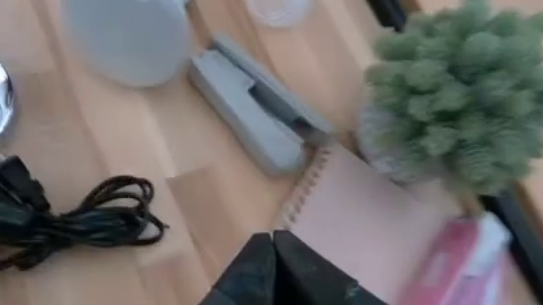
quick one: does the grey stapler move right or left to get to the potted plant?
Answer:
Right
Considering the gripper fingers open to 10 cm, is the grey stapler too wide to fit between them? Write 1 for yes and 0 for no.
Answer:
0
